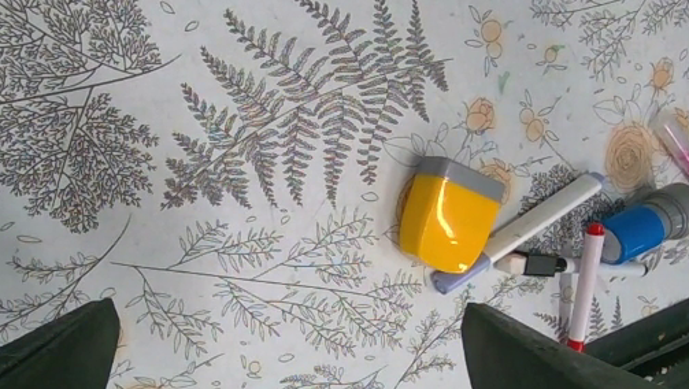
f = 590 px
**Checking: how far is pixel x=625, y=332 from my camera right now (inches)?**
Roughly 15.7 in.

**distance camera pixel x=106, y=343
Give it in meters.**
Roughly 0.134 m.

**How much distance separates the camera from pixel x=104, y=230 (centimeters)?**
Roughly 24.2 cm.

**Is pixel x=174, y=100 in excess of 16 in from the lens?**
Nope.

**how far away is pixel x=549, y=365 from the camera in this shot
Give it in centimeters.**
Roughly 10.1 cm.

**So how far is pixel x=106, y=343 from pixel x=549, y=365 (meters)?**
Roughly 0.098 m.

